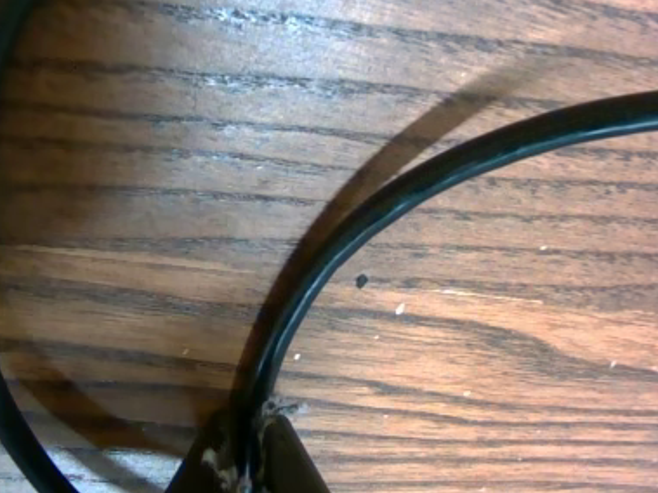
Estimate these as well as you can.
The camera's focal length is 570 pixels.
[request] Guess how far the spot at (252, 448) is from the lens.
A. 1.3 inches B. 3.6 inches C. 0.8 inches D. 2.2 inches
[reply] B.
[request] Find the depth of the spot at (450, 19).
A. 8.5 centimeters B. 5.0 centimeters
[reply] A.
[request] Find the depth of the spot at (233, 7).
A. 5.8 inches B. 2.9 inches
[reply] B.
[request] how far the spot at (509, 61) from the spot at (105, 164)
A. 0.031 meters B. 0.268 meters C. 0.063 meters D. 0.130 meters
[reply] C.
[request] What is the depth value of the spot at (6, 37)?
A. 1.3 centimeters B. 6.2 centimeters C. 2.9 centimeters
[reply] B.
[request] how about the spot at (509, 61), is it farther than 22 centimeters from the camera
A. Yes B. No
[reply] B.
